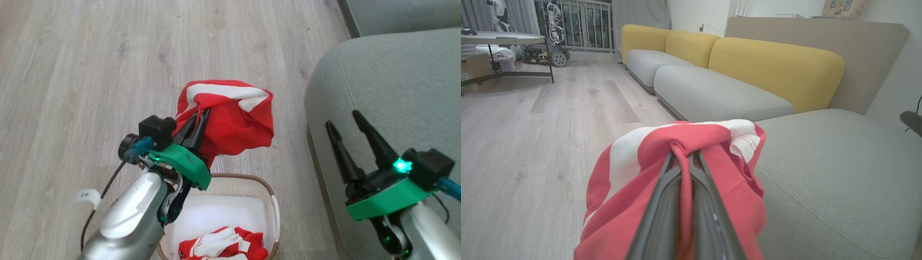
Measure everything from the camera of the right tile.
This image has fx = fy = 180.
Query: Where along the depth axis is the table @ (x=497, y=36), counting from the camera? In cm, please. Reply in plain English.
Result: 140.3 centimetres, roughly.
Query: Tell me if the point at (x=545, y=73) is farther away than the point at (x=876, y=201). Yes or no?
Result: Yes
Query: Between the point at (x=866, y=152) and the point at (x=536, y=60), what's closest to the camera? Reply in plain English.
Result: The point at (x=866, y=152), it seems.
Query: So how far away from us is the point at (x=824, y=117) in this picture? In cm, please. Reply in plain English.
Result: The point at (x=824, y=117) sits about 86.7 centimetres away.
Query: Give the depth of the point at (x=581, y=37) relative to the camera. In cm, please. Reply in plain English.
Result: Roughly 318.7 centimetres from the viewpoint.
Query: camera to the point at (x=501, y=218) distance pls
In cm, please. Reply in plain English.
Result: Around 57.7 centimetres.
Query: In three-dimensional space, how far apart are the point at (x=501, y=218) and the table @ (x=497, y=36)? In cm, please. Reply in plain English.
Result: approx 167.1 centimetres
